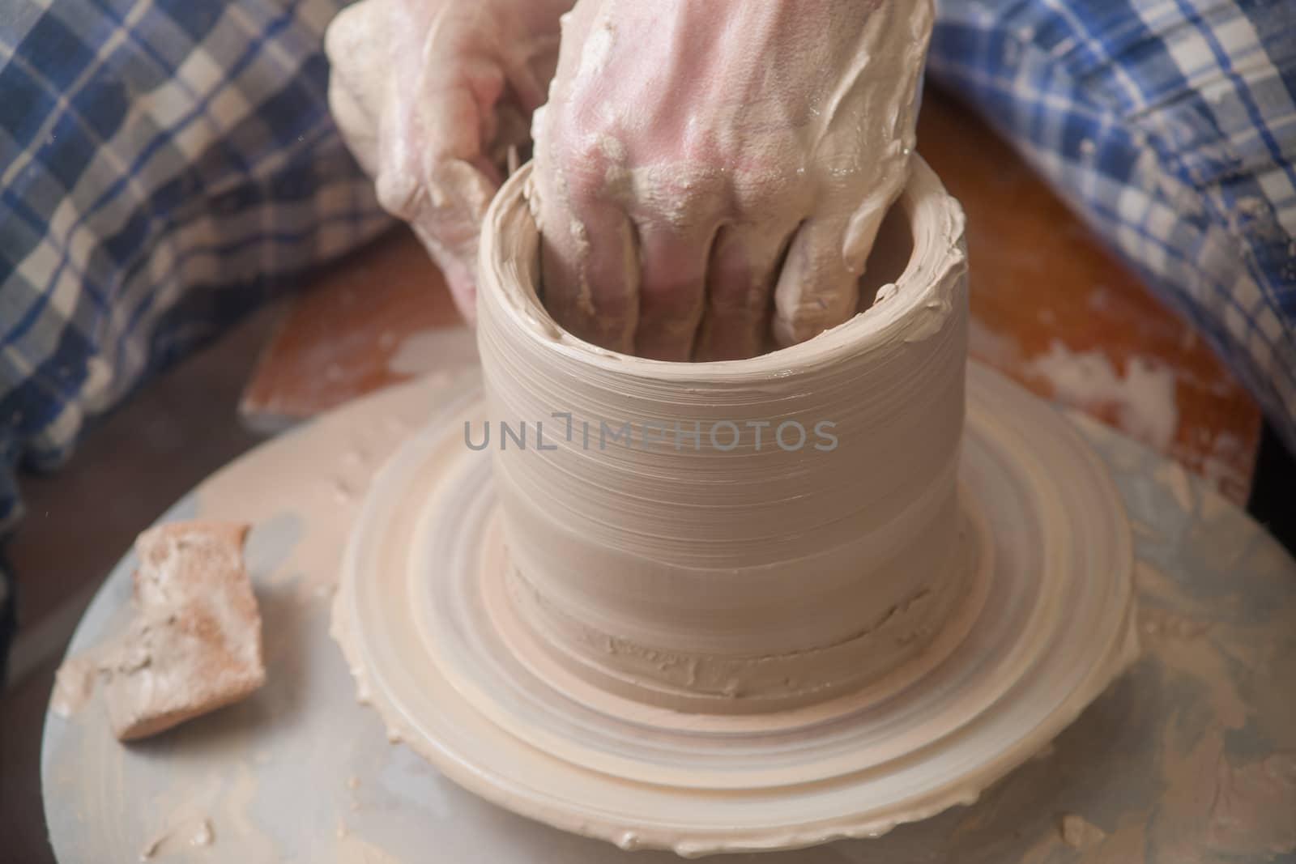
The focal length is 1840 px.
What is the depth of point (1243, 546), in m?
0.56
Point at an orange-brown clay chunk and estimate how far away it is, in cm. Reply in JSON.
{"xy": [187, 628], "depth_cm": 53.7}
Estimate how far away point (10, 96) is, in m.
0.59
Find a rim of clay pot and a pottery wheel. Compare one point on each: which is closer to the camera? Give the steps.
Rim of clay pot: at (790, 360), depth: about 42.3 cm
Pottery wheel: at (769, 757), depth: about 46.8 cm
Comparison: 42.3 < 46.8
Answer: rim of clay pot
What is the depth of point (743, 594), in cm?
45.4
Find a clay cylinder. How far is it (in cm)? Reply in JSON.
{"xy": [735, 482], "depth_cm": 43.4}
